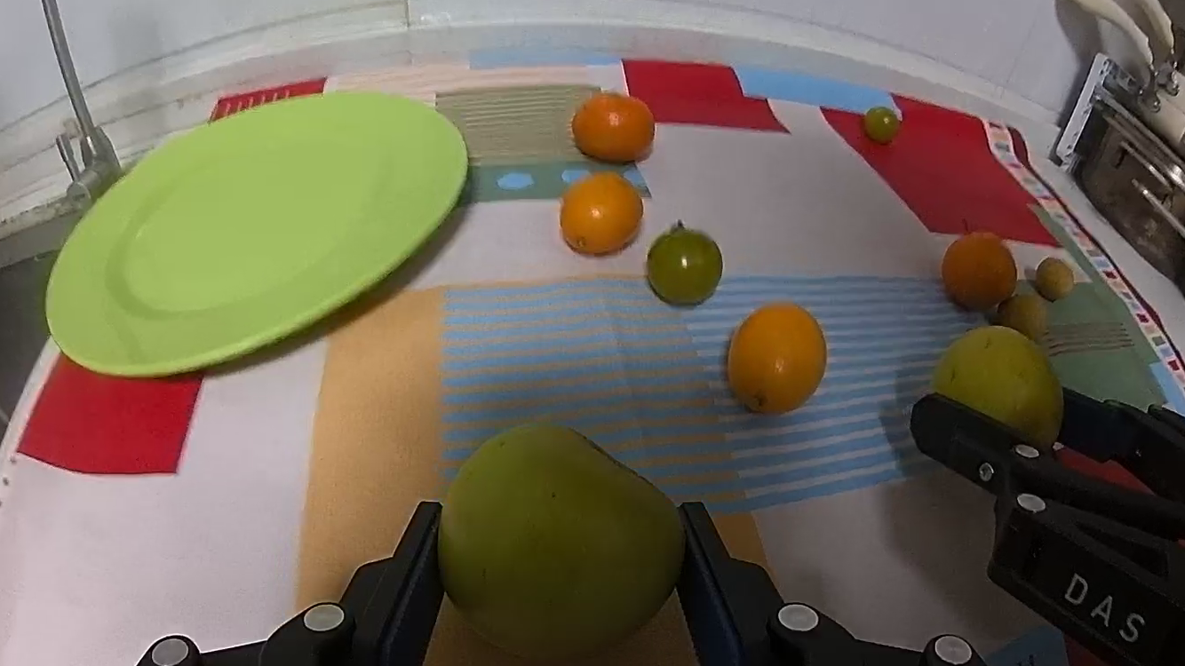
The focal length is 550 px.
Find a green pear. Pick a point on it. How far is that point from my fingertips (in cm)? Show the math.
Where the fingertips would meet: pixel (558, 517), depth: about 13.1 cm
Green pear: pixel (558, 547), depth: about 8.8 cm
Ahead = object depth - fingertip depth = 8.8 - 13.1 = -4.3 cm
Right of the fingertips: about 0.0 cm
Down from the fingertips: about -0.6 cm
Total distance = sqrt(ahead^2 + right^2 + down^2) = sqrt((-4.3)^2 + 0.0^2 + (-0.6)^2) = 4.3 cm
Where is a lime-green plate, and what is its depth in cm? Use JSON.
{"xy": [262, 218], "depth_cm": 22.1}
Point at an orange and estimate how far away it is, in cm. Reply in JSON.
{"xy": [780, 346], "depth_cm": 15.3}
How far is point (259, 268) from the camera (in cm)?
20.0
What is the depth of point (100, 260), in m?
0.192
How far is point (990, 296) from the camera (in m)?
0.195
